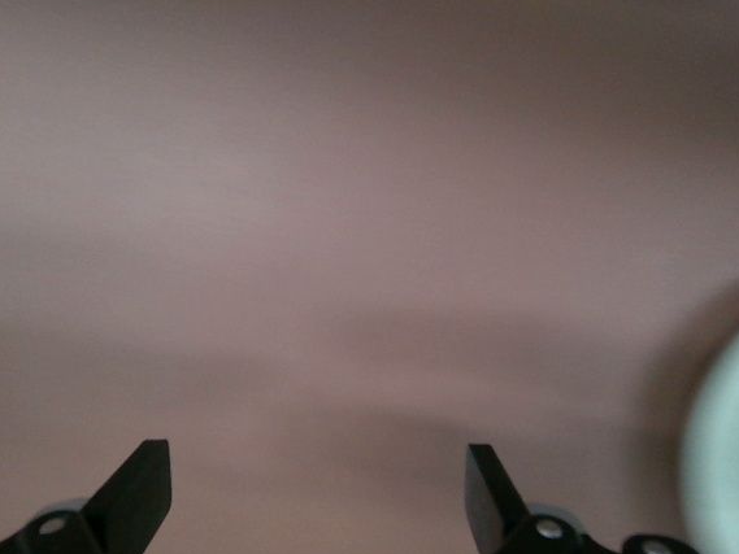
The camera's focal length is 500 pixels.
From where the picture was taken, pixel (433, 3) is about 293 mm away.
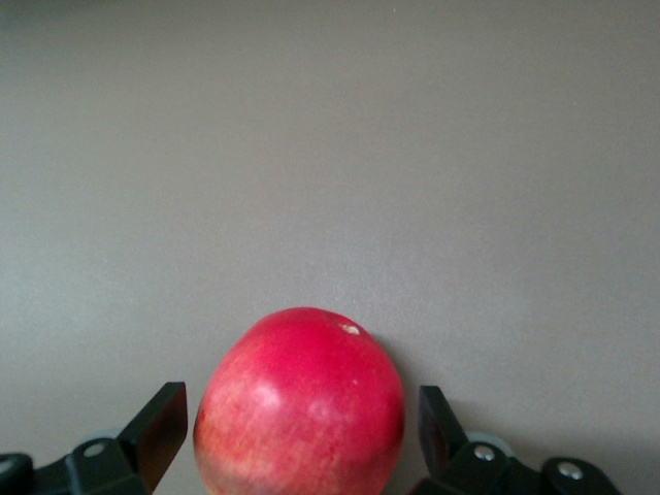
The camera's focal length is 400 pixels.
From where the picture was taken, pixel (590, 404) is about 159 mm away.
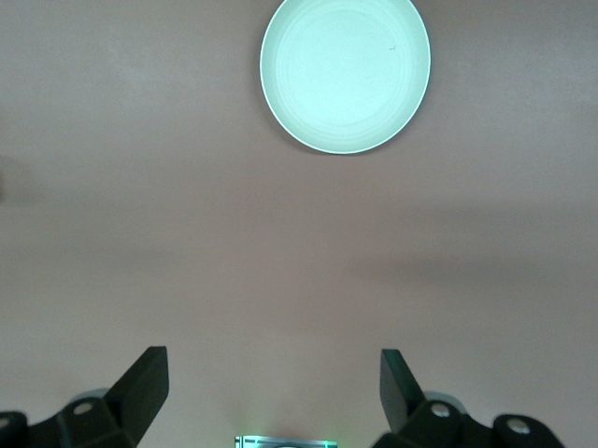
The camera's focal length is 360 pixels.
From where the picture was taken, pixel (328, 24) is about 482 mm away.
